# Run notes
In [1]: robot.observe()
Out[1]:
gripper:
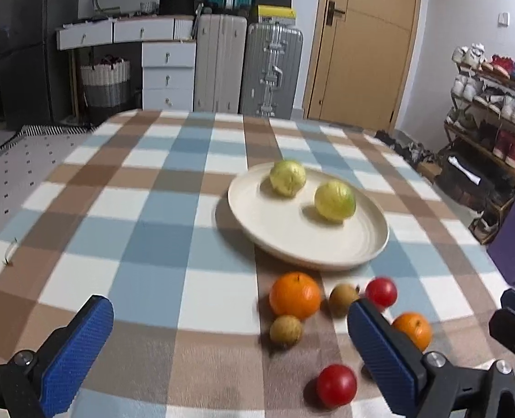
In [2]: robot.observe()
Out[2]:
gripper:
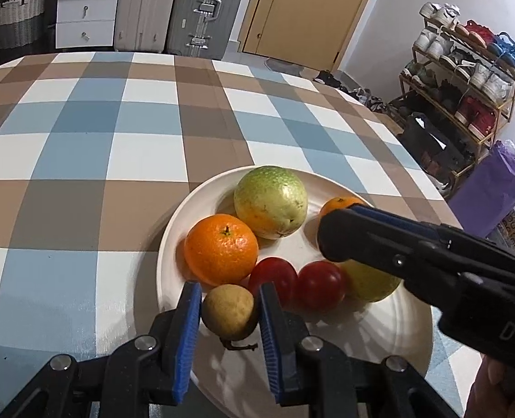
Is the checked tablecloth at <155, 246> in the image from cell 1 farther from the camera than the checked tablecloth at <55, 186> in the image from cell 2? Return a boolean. True
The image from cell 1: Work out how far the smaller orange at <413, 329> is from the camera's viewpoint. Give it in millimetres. Around 191 mm
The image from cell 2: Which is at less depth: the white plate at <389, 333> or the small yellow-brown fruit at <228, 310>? The small yellow-brown fruit
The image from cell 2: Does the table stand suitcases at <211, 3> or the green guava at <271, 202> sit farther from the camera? The table stand suitcases
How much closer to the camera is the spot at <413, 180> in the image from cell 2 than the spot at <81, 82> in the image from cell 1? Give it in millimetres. 1233 mm
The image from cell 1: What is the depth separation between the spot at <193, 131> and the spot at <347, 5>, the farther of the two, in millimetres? Around 1265 mm
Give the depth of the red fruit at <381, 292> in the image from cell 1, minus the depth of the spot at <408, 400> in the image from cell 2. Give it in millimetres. 183 mm
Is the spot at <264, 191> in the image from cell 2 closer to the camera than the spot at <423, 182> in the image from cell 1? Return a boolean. True
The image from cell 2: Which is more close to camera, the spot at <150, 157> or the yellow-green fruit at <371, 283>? The yellow-green fruit at <371, 283>
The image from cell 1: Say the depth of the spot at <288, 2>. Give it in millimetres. Around 1513 mm
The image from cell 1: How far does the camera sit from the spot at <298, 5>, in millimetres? Around 1814 mm
